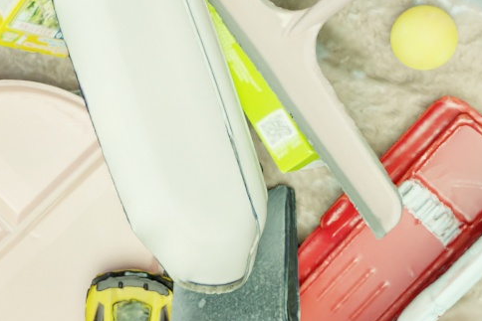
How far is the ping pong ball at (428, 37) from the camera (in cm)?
56.8
